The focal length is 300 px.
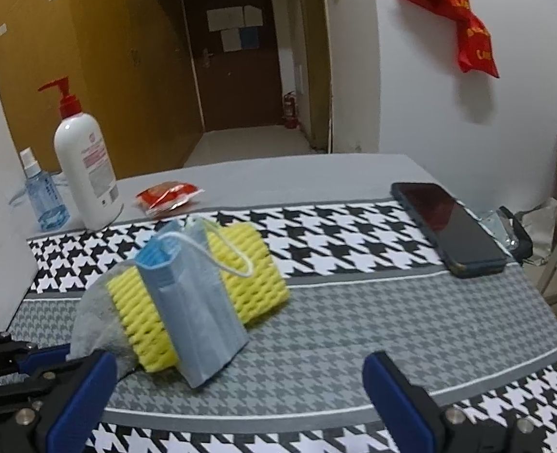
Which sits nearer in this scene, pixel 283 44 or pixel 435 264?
pixel 435 264

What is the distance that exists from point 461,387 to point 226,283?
0.170 meters

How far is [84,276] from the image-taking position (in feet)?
0.813

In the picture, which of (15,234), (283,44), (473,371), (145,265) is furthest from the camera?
(283,44)

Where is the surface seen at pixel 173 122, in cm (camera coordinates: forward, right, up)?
(240.3, -89.7, 95.3)

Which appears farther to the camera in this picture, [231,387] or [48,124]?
[48,124]

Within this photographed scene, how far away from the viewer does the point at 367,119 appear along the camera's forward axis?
130.6 cm

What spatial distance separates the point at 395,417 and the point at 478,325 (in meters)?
0.158

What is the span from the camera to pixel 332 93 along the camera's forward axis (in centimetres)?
183.5

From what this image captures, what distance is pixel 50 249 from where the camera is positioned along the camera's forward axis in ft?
0.980

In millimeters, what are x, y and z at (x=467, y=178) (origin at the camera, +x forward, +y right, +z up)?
(1305, 992, 283)

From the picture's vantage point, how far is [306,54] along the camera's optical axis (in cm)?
237.0

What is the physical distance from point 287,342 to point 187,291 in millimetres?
89

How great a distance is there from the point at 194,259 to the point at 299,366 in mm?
95

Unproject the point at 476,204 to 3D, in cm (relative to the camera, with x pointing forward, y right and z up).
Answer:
(139.0, 111.5, 16.1)

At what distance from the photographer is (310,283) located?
231 mm

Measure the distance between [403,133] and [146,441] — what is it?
4.456 feet

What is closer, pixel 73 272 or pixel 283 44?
pixel 73 272

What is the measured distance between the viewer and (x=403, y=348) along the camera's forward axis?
0.569 ft

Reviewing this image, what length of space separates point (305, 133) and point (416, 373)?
321.6 centimetres

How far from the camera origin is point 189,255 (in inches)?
5.02

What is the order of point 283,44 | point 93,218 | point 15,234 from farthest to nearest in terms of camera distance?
point 283,44 → point 93,218 → point 15,234

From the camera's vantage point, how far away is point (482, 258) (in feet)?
0.750
